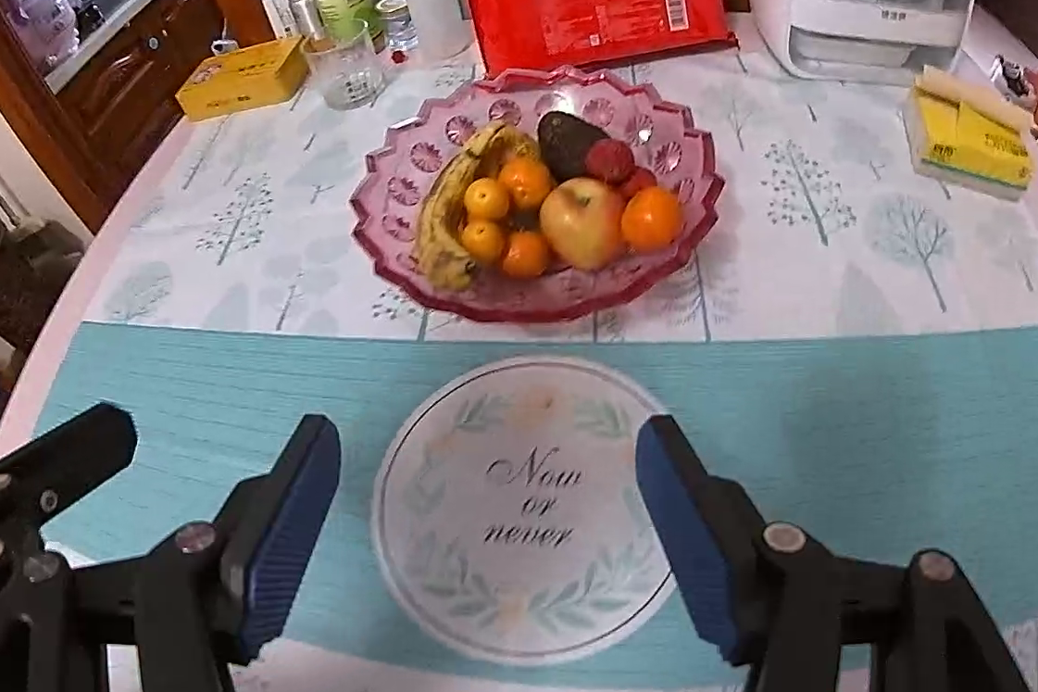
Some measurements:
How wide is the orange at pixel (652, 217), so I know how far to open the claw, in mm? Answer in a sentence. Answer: Width-wise, the orange at pixel (652, 217) comes in at 40 mm.
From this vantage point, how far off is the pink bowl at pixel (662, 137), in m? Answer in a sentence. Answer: The pink bowl at pixel (662, 137) is at a depth of 0.437 m.
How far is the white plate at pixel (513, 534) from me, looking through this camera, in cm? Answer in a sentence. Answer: From where the picture was taken, the white plate at pixel (513, 534) is about 31.4 cm away.
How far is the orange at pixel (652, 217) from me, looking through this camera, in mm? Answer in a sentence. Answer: From where the picture was taken, the orange at pixel (652, 217) is about 353 mm away.
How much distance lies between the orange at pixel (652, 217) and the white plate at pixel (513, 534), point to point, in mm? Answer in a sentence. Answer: The segment joining the orange at pixel (652, 217) and the white plate at pixel (513, 534) has a length of 217 mm.
